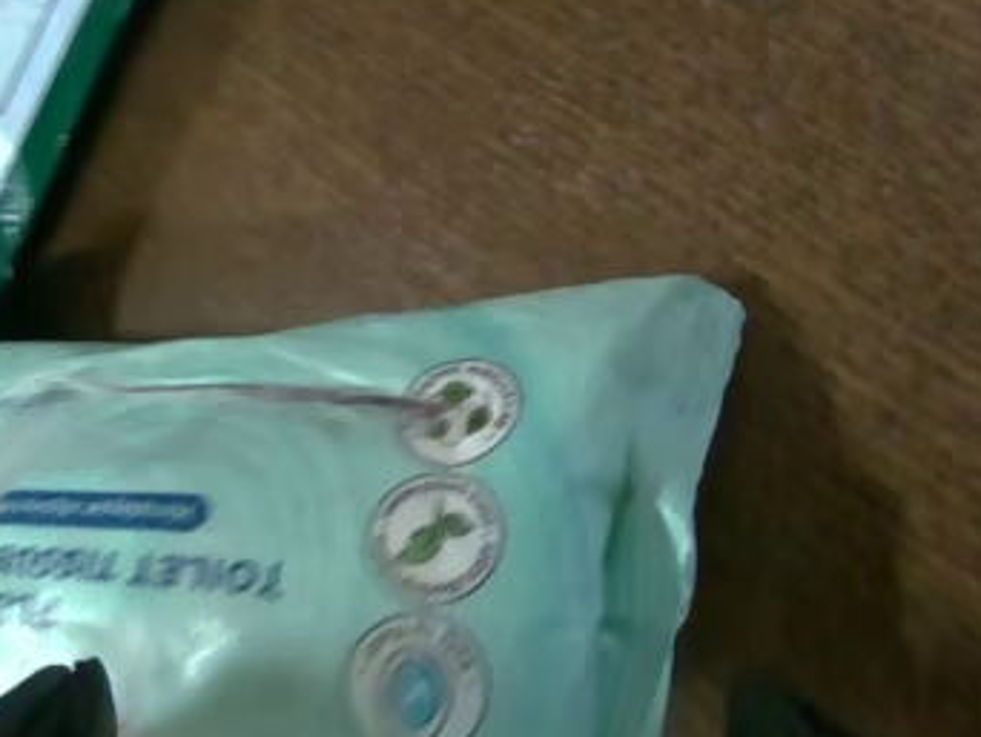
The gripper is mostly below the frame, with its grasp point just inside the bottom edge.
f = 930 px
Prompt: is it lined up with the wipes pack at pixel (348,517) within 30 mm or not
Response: Yes.

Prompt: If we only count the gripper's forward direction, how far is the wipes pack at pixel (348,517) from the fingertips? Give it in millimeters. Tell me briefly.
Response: About 14 mm along the axis.

